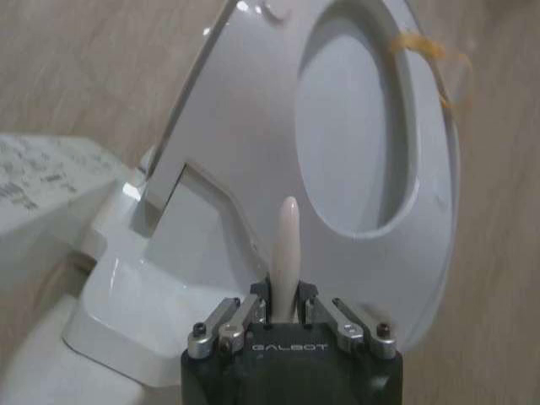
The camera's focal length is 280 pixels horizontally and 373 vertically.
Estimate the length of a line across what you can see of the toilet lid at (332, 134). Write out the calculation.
Actual span ≈ 37.4 cm
Edges: (201, 59), (455, 205)
Apparent span = √((455 - 201)² + (205 - 59)²) = 293 px
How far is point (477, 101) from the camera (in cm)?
81.7
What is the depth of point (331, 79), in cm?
41.1
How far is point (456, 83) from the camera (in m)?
0.906
